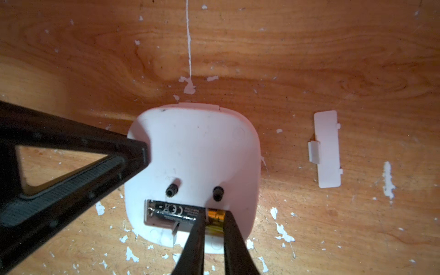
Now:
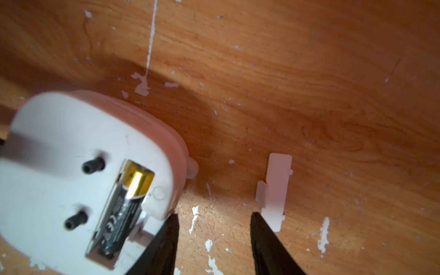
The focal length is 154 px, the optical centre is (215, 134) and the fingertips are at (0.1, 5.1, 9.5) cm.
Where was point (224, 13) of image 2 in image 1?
[245, 4]
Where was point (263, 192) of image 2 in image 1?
[316, 151]
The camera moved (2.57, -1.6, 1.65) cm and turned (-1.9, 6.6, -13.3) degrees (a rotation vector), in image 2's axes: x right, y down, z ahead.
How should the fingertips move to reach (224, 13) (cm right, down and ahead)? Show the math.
Match in image 1: (245, 4)
Lens distortion: small
With the camera's turn undone = (245, 4) rotated by (1.9, -6.6, 13.3) degrees = (257, 7)
Parallax in x = 257 − 224 = 33 px
Pixels from centre = 257 − 215 = 42 px
Depth = (focal length × move right − pixels from centre × move ahead) ÷ parallax = (154 × 2.57 − 42 × 1.65) ÷ 33 = (395.78 − 69.3) ÷ 33 = 326.48 ÷ 33 = 9.9 cm
Right of the camera ≈ 0.6 cm
Down from the camera ≈ -7.2 cm
Offset = (right, down, depth) − fingertips = (0.6, -7.2, 9.9) − (0.1, 5.1, 9.5) = (0.5, -12.3, 0.4) cm
Is that point where the fingertips would close? no
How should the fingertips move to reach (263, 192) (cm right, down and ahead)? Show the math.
Match in image 1: (316, 151)
Lens distortion: small, but non-square pixels can throw off triangulation
Depth by eye ≈ 11.9 cm
Right of the camera ≈ 3.7 cm
Down from the camera ≈ 4.2 cm
Offset = (right, down, depth) − fingertips = (3.7, 4.2, 11.9) − (0.1, 5.1, 9.5) = (3.6, -0.9, 2.4) cm
Is that point where the fingertips would close? no
